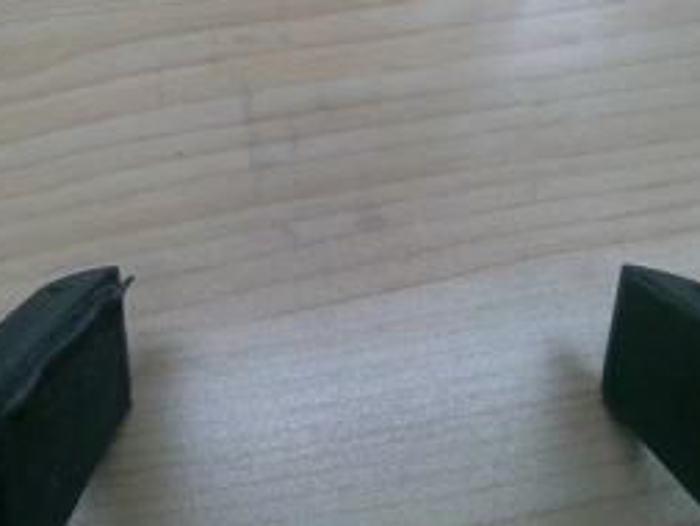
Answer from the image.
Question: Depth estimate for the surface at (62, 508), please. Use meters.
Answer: Approximately 0.070 m.

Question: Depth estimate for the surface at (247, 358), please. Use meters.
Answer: Approximately 0.110 m.

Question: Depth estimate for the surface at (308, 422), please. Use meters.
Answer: Approximately 0.105 m.

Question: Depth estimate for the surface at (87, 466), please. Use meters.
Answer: Approximately 0.077 m.

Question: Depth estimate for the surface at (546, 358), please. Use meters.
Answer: Approximately 0.114 m.

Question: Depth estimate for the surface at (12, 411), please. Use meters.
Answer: Approximately 0.059 m.

